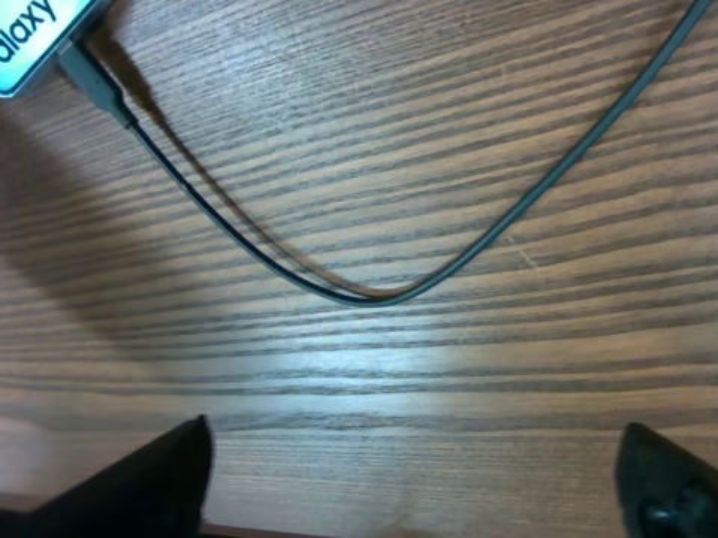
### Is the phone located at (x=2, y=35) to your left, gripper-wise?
Yes.

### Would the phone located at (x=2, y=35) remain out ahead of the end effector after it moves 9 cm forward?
Yes.

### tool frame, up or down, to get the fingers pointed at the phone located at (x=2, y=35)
Up.

